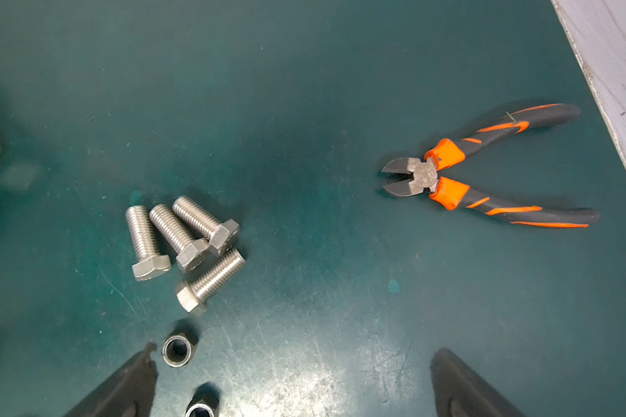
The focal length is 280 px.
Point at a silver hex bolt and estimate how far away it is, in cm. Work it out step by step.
Location: (189, 248)
Opposite edges: (163, 205), (199, 263)
Size in pixels = √((199 - 163)² + (263 - 205)²) = 68 px
Physical size ≈ 5.1 cm
Distance from the camera = focal length · physical size / size in pixels = 280 · 5.1 / 68 = 21.0 cm
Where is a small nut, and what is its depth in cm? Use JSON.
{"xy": [181, 342], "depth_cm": 21.4}
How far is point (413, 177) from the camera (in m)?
0.217
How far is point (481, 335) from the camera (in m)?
0.219
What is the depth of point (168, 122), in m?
0.235
